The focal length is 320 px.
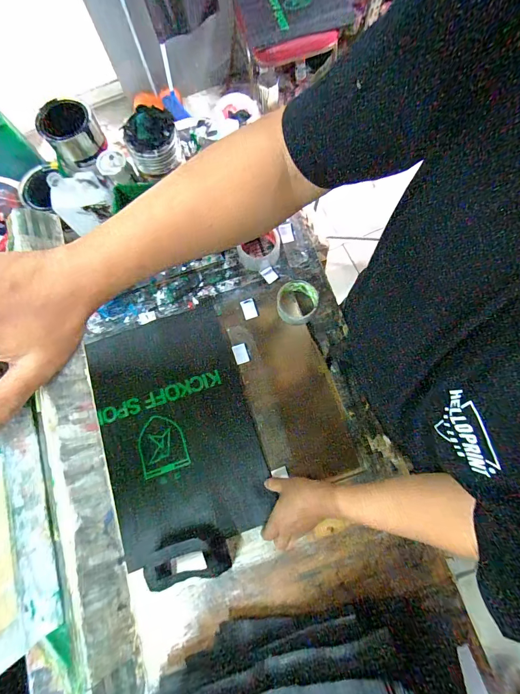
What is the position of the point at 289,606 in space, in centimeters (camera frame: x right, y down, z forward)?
(5.1, 44.7, 55.1)

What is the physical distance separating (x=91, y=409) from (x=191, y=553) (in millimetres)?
421

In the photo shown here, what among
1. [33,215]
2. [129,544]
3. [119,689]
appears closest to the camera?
[119,689]

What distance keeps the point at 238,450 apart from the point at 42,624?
42.7 cm

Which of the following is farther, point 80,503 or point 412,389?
point 412,389

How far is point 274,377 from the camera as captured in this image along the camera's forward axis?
0.665 meters

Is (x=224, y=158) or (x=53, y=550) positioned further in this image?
(x=224, y=158)

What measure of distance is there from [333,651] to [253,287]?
2.091 feet

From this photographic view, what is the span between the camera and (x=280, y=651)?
19.66 inches

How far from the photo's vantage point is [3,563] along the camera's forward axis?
20.8 cm

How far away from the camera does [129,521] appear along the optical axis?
0.578m

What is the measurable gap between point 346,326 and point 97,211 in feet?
1.672

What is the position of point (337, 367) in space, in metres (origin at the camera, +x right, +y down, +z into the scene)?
(0.159, 0.042, 0.657)

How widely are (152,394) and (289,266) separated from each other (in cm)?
40.0

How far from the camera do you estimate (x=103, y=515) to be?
244 mm

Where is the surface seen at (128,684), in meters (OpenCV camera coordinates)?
(-0.089, 0.228, 0.216)

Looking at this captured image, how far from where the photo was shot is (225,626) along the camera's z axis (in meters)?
0.540

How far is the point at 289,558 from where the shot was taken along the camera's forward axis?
0.579m

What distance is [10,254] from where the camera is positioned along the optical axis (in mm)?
243

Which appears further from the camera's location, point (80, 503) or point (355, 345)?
point (355, 345)

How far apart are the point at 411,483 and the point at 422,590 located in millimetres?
267

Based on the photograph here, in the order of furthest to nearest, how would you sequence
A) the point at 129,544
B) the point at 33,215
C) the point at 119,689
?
the point at 129,544 > the point at 33,215 > the point at 119,689

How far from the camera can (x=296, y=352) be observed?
2.213 feet
